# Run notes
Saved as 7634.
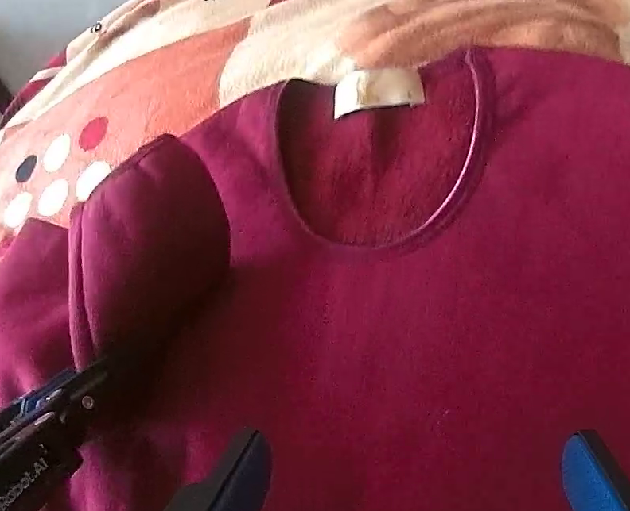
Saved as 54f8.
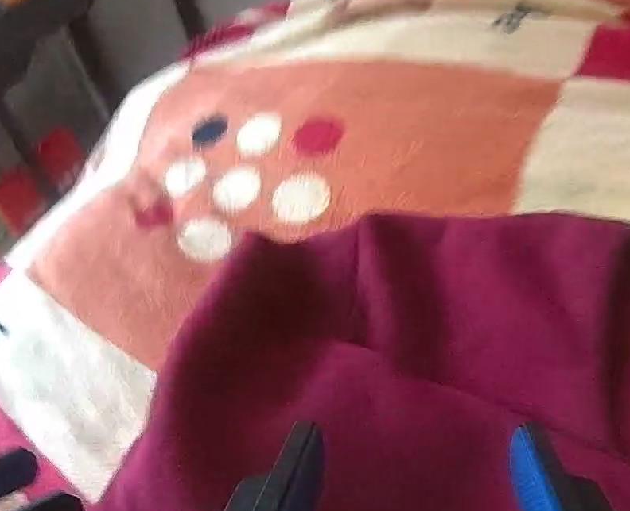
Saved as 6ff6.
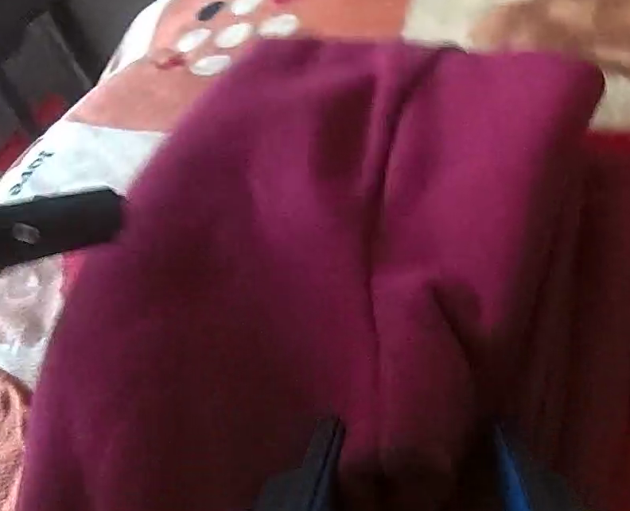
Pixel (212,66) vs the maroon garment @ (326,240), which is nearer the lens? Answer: the maroon garment @ (326,240)
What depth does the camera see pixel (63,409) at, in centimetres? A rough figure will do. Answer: 14 cm
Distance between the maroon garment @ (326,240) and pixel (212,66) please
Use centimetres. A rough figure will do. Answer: 31 cm
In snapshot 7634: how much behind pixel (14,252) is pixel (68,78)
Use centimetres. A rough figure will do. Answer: 17 cm
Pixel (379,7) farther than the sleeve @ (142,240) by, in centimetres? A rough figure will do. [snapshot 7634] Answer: 7 cm
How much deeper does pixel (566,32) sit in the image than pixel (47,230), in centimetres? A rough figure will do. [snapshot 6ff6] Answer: 10 cm
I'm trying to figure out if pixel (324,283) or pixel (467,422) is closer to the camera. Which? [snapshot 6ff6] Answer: pixel (467,422)
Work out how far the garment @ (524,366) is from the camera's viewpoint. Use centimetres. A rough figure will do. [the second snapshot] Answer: 17 cm
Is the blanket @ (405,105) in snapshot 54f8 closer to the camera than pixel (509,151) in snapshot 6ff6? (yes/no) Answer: no
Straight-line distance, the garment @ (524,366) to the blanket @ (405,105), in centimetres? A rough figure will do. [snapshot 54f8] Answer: 17 cm
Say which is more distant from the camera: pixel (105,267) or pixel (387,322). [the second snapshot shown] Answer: pixel (105,267)
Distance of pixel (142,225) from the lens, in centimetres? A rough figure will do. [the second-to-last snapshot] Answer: 32 cm
